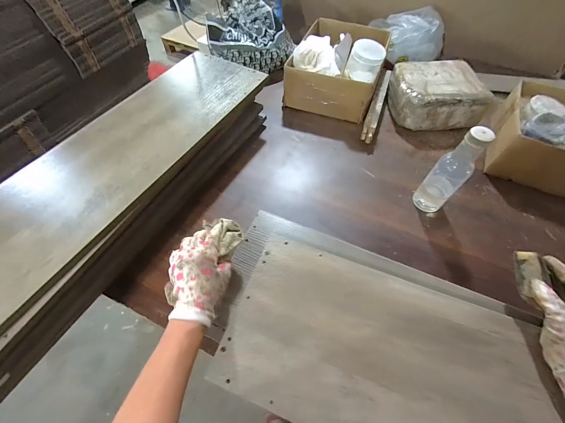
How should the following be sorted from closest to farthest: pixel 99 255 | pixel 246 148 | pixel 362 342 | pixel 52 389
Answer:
pixel 362 342, pixel 99 255, pixel 246 148, pixel 52 389

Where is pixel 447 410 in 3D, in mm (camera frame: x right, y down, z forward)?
(212, 256, 330)

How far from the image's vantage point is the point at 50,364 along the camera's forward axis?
1.071 metres

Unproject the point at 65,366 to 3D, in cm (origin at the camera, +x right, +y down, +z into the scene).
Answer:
(-92.2, 66.0, 109.2)

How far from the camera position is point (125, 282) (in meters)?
0.518

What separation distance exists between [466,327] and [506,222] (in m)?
0.318

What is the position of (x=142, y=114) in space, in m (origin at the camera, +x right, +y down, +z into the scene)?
(-0.308, -0.213, 0.565)

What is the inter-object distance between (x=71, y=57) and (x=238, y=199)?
3.228ft

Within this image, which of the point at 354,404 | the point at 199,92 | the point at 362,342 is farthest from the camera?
the point at 199,92

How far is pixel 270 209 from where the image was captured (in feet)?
1.935

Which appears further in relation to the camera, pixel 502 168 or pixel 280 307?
pixel 502 168

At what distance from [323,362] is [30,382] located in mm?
1342

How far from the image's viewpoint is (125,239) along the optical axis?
0.476 metres

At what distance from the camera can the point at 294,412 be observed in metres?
0.331

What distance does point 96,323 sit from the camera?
1153 mm

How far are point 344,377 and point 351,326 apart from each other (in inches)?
2.61

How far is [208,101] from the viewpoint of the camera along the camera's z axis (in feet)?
1.933

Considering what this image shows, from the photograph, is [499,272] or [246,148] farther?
[246,148]

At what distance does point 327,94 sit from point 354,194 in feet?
0.982

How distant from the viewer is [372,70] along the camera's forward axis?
66.5 centimetres

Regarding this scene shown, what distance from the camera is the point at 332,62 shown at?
26.38 inches

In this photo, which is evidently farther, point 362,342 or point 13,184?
point 13,184

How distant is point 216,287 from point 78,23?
3.996 feet
